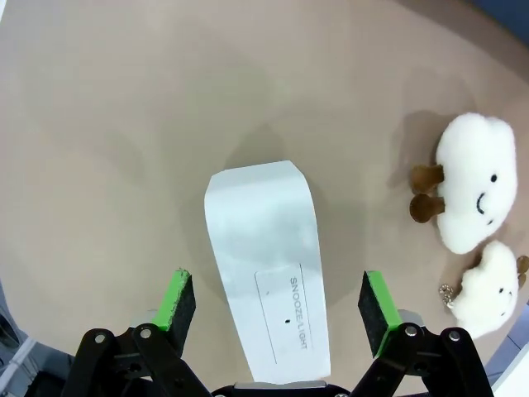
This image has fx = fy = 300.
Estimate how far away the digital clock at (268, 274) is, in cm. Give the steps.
Real size ≈ 4.6 cm
Edge pixels: (223, 282), (321, 266)
Apparent size = √((321 − 223)² + (282 − 266)²) = 99 px
Depth = focal length × real size / apparent size = 300 × 4.6 / 99 = 13.9 cm
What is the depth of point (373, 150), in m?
0.190
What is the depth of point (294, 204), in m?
0.129
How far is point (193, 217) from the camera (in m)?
0.198
